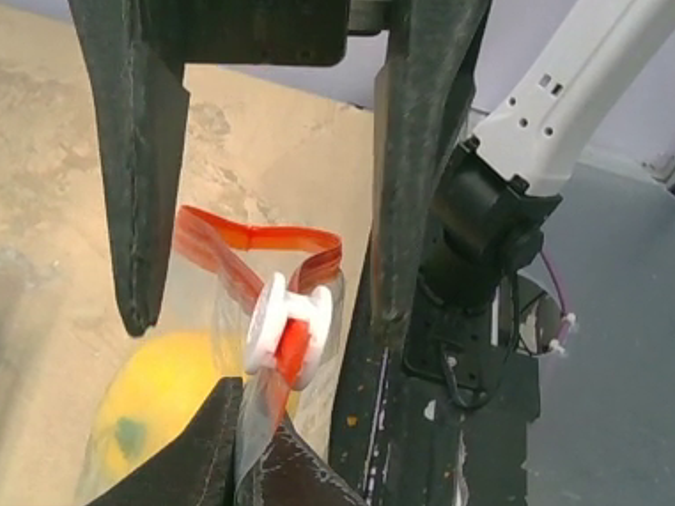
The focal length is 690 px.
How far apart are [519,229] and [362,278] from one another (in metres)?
0.15

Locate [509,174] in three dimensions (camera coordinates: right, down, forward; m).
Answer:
(0.117, -0.054, 0.487)

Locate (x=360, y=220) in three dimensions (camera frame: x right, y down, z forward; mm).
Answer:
(21, -31, 659)

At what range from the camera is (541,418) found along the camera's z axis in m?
0.54

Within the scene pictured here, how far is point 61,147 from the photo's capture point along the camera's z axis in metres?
0.63

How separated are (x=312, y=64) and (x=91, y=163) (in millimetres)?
506

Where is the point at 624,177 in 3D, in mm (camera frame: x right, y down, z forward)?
(321, -84, 802)

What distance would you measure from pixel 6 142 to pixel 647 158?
2.266 ft

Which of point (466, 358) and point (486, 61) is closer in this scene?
point (466, 358)

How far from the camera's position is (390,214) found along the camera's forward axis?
0.12 metres

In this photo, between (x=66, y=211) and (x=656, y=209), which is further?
(x=656, y=209)

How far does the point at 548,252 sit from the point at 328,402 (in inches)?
11.47

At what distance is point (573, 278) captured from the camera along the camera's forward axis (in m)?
0.66

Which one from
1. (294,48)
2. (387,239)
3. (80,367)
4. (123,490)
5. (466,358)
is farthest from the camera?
(466,358)

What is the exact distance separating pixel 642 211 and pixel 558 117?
355 mm

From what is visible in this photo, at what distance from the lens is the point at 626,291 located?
669 mm

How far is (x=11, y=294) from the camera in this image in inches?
19.86

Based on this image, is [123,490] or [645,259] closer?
[123,490]

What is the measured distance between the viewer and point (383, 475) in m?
0.48

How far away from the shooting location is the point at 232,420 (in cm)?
11.4

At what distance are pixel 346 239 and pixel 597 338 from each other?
0.24 metres

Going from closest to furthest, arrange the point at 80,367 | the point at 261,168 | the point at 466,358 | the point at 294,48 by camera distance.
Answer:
the point at 294,48
the point at 80,367
the point at 466,358
the point at 261,168

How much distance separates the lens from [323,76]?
0.81m
